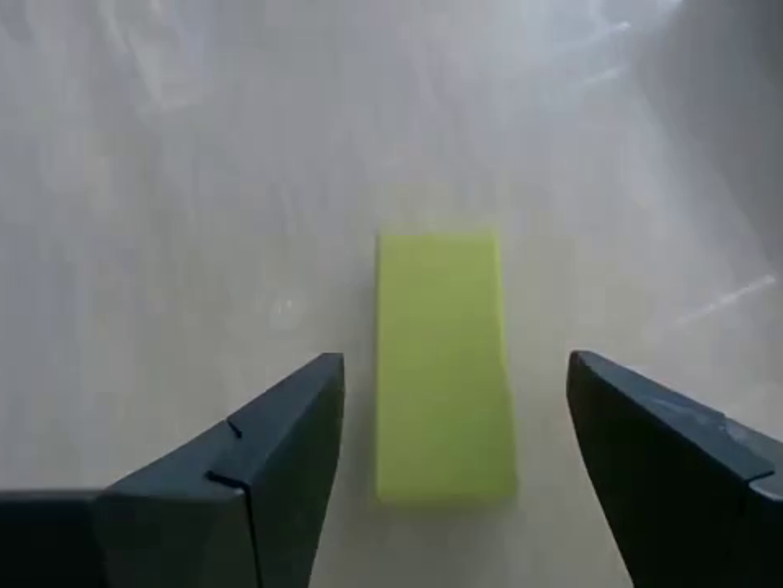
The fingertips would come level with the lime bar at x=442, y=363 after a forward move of 1.4 cm.
